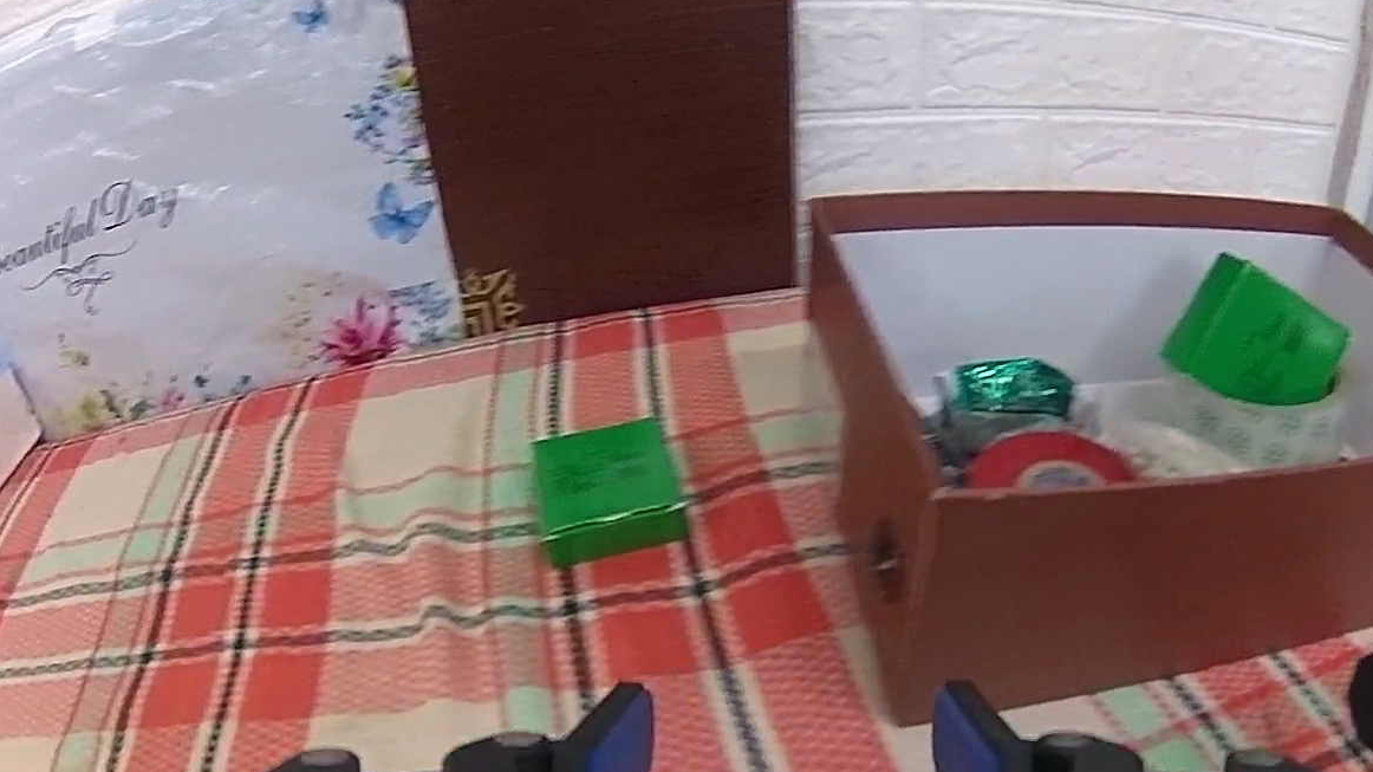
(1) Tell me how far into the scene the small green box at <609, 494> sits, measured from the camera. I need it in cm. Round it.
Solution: Approximately 35 cm.
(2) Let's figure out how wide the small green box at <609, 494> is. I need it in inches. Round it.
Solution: It's about 2 in across.
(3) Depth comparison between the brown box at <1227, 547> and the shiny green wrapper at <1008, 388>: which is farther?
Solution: My answer is the shiny green wrapper.
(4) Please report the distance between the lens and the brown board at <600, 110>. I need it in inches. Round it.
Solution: About 17 in from the camera.
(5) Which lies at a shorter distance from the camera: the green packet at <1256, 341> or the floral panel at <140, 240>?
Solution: The green packet, by the look of it.
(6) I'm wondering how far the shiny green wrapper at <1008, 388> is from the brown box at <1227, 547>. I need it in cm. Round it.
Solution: Just about 12 cm.
